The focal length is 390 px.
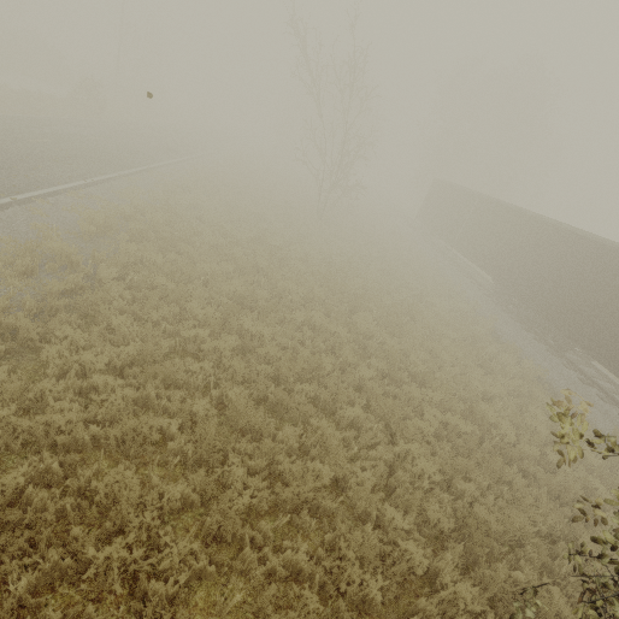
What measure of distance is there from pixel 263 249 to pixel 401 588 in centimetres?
1215

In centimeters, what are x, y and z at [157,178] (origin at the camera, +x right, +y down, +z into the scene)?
(-797, -686, 2031)

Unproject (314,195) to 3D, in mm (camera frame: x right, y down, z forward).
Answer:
(482, -9676, 32711)

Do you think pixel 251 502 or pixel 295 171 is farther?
pixel 295 171

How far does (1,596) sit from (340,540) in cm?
407

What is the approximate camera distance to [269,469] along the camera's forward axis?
6530mm

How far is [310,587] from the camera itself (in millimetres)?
5146

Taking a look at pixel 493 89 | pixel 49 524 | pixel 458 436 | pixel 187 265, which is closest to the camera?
pixel 49 524

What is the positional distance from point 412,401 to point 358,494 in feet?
12.3

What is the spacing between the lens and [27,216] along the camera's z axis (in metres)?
11.2

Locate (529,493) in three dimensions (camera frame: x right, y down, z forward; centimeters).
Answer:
(480, 400, 835)

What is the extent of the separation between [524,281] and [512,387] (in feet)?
26.0

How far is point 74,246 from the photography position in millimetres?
10041

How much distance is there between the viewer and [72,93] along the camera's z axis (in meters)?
29.5

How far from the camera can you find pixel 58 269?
30.9 ft

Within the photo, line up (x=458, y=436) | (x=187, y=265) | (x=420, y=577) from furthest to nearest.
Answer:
(x=187, y=265) > (x=458, y=436) > (x=420, y=577)

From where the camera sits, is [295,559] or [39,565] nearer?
[39,565]

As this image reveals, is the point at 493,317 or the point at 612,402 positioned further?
the point at 493,317

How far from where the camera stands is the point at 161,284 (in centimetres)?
1054

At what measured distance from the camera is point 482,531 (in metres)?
6.19

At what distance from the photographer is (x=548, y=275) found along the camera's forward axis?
674 inches
